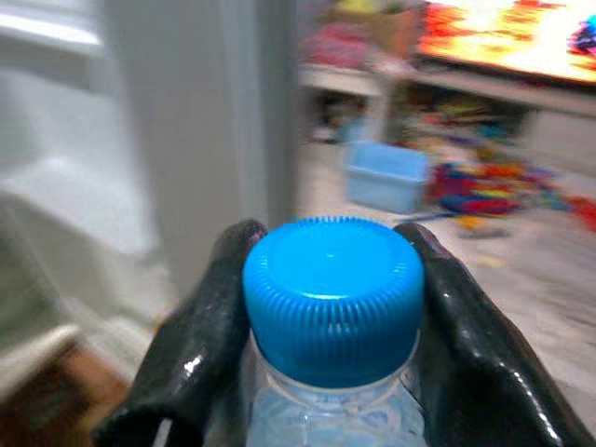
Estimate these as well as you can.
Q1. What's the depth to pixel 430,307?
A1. around 6.7 centimeters

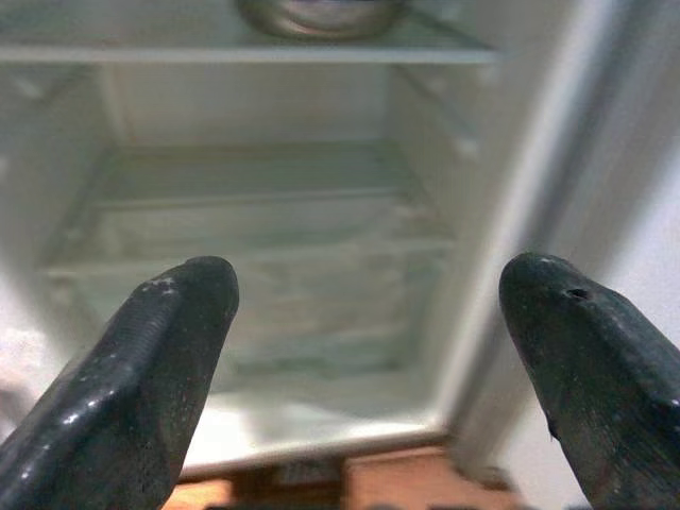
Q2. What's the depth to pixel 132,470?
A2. around 6.0 centimeters

